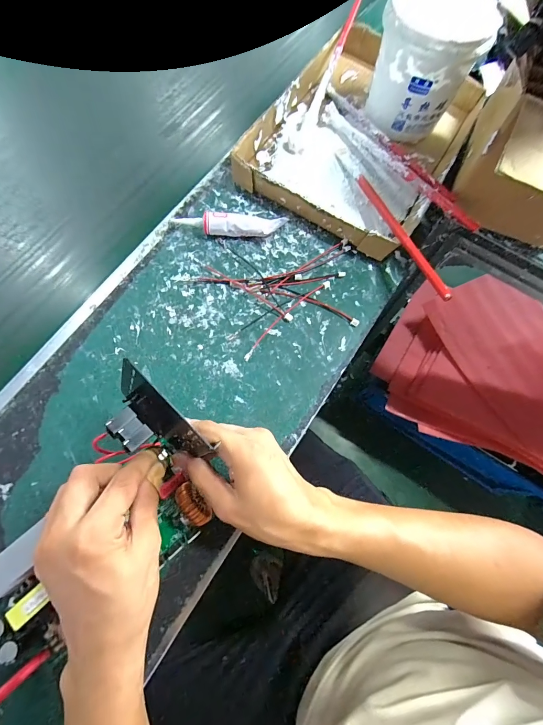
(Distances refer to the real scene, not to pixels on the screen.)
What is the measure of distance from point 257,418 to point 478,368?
72.9 centimetres

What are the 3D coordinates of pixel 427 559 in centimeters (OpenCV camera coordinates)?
(12.5, 15.7, 25.8)

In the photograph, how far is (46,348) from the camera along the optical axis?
0.36 metres

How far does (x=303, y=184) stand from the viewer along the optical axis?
0.43m

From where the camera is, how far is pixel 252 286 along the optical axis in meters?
0.38

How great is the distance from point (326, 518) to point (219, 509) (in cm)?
8.3

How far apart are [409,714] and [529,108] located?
0.52 meters

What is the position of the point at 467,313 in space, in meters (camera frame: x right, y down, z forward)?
(0.527, -0.132, 0.872)

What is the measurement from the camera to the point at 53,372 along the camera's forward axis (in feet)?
1.15

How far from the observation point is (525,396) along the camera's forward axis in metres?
0.79

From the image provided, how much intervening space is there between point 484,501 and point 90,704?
1.15m

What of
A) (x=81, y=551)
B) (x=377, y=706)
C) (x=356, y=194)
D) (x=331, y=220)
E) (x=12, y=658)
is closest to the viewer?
(x=81, y=551)

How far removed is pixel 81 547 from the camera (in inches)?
7.78

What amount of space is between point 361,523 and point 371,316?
0.22m

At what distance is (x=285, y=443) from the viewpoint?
33.6cm

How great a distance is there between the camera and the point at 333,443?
104.1 centimetres

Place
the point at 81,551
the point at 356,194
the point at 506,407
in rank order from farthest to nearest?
the point at 506,407 → the point at 356,194 → the point at 81,551

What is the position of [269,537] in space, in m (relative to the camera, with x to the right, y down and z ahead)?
(-0.001, 0.131, 0.243)

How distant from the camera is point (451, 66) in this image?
0.37m

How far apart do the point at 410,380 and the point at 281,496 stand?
0.70 m

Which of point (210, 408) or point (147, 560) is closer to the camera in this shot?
point (147, 560)

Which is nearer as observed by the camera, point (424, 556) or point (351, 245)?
point (424, 556)

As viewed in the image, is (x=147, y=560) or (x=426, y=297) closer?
(x=147, y=560)
